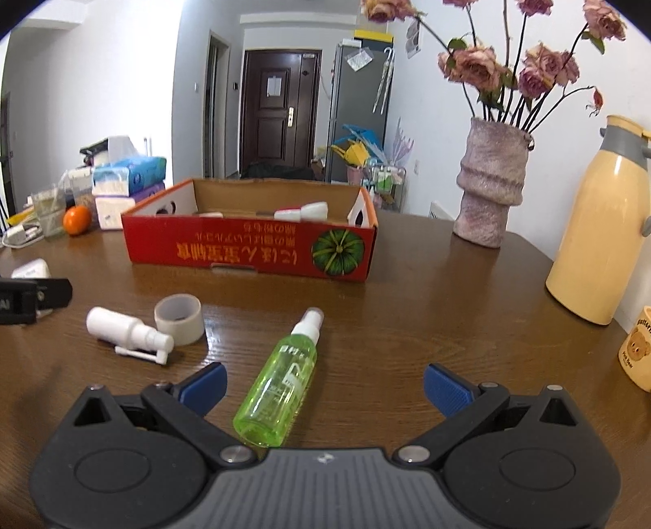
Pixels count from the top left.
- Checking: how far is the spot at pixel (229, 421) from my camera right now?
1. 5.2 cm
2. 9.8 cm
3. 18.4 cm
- 3
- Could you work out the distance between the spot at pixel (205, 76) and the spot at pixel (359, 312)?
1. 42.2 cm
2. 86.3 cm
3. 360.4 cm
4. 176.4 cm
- 3
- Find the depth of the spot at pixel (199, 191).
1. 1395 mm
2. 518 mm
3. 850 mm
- 2
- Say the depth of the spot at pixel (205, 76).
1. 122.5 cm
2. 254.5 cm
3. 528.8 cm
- 2
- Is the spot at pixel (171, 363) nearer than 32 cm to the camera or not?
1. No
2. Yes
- 2
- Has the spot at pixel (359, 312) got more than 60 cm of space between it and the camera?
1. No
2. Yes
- 1
